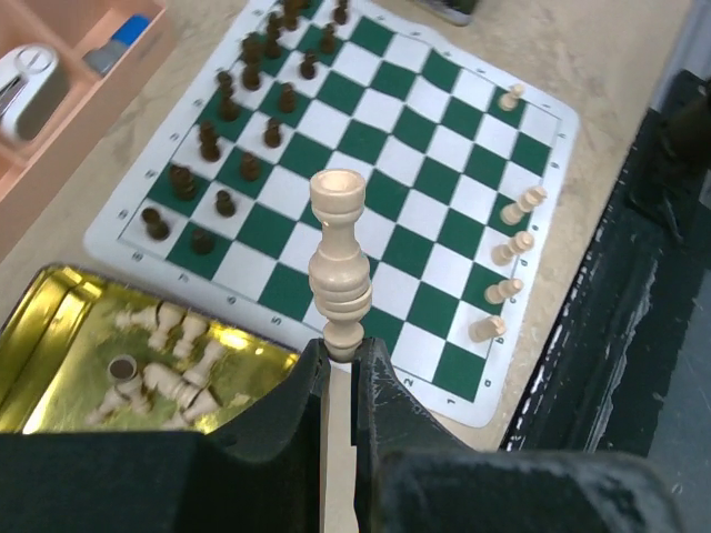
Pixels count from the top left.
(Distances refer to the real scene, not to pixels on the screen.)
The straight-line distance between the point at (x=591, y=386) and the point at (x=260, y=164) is 330 mm.
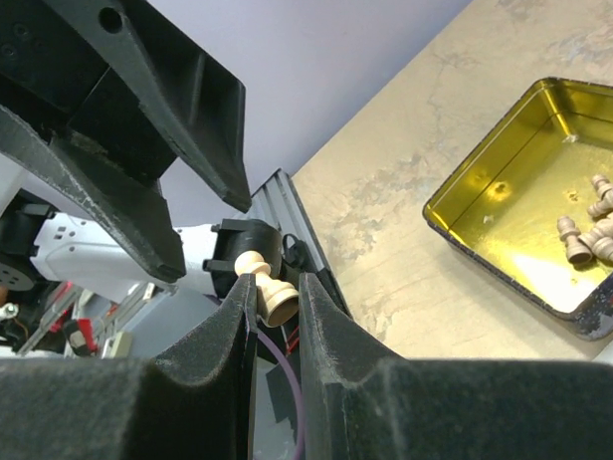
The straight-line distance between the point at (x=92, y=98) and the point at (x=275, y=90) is 510 mm.
